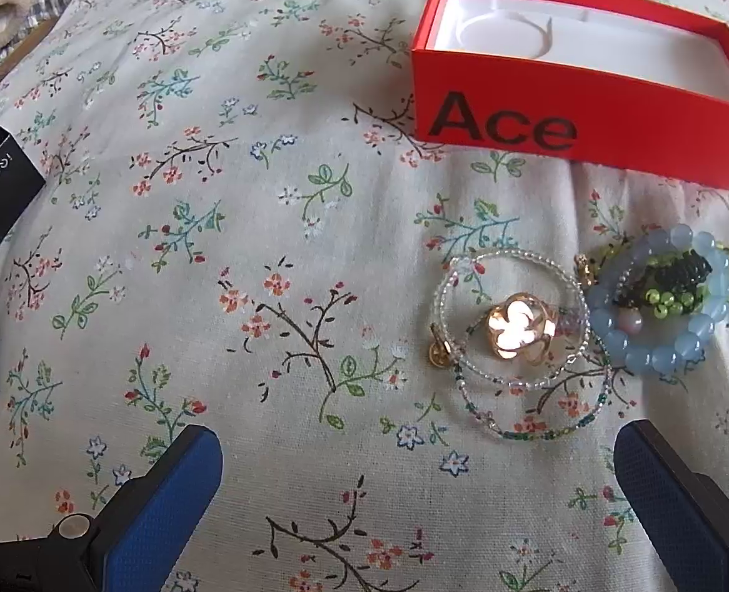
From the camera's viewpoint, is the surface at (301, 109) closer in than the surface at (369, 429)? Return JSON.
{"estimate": false}
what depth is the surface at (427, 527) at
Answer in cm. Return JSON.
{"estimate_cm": 14.0}
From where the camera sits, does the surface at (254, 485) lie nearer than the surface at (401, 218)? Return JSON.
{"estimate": true}
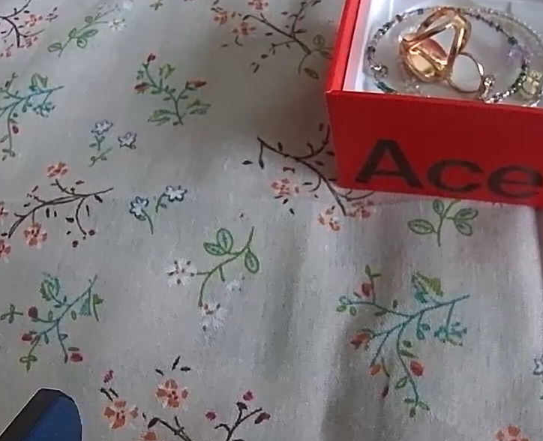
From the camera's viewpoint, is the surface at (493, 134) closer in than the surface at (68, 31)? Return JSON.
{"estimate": true}
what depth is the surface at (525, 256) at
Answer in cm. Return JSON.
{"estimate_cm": 19.3}
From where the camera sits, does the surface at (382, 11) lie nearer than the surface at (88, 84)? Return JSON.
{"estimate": true}
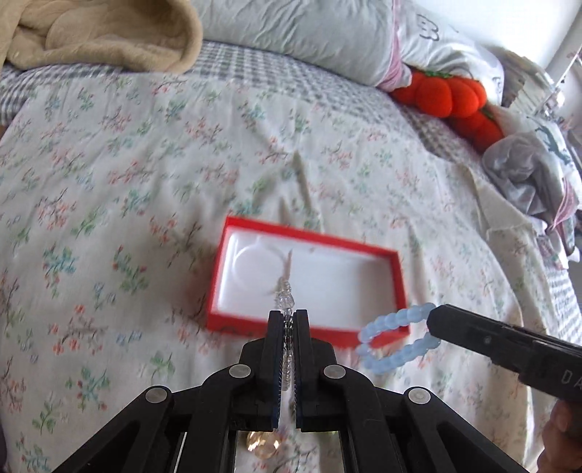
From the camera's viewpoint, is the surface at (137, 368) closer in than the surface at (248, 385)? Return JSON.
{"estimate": false}
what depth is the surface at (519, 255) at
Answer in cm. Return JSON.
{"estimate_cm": 43.1}
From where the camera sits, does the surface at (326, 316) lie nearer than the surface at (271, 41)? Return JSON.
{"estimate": true}
